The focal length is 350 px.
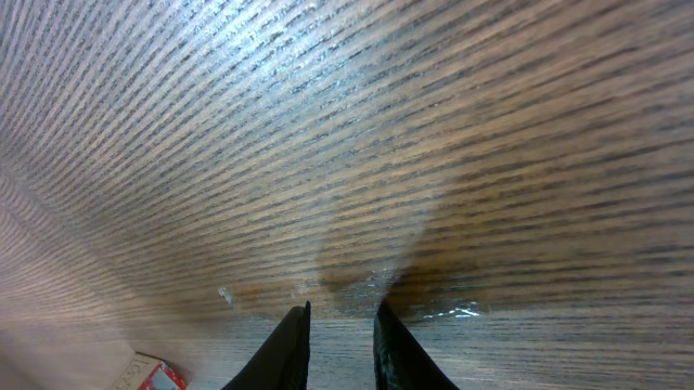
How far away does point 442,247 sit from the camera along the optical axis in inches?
2.90

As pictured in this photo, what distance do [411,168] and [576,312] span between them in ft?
0.15

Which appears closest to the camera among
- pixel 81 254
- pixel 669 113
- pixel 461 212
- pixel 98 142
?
pixel 669 113

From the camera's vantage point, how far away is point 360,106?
62mm

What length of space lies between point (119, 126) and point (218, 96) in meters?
0.04

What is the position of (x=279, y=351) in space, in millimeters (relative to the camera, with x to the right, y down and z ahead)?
(-12, 30, 67)

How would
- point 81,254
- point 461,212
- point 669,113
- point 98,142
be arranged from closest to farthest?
1. point 669,113
2. point 461,212
3. point 98,142
4. point 81,254

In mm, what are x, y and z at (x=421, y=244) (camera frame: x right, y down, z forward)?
(17, 11, 75)

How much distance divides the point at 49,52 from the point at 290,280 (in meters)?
0.08

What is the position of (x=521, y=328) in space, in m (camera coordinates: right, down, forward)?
(0.040, 0.030, 0.079)

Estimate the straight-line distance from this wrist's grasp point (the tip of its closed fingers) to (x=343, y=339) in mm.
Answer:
20

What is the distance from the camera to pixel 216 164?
3.36 inches

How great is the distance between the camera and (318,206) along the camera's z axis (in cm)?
8.0

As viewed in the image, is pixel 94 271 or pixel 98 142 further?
pixel 94 271

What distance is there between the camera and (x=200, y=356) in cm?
17.5

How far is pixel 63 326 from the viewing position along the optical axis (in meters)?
0.26

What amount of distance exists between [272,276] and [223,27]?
0.227 feet

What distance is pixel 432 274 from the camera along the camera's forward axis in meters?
0.08

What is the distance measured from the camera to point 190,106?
3.05 inches

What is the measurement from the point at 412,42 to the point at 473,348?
76 millimetres

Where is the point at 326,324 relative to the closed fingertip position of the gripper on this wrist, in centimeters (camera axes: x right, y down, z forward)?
(-0.5, 0.6, 1.5)

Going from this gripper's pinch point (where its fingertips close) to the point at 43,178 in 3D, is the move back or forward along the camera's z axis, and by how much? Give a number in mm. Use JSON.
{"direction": "forward", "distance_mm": 30}

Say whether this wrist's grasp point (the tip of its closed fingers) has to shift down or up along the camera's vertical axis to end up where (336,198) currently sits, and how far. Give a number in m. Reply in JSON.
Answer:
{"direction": "up", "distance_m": 0.034}

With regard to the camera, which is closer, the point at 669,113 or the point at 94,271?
the point at 669,113

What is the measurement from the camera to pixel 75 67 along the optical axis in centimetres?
8.4

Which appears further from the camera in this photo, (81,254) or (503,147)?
(81,254)

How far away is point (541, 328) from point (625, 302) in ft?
0.06
